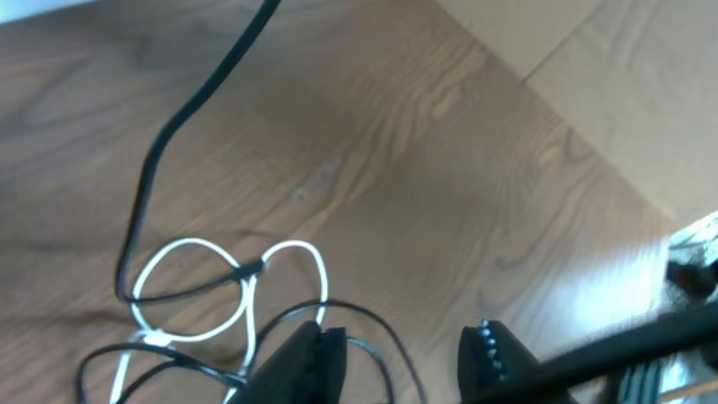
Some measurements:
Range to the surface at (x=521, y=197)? 67.7 cm or so.
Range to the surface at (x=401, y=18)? 78.1 cm or so.
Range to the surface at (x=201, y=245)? 44.1 cm or so.
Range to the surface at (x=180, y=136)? 48.7 cm or so.
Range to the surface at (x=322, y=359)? 9.1 cm or so.
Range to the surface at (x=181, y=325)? 40.1 cm or so.
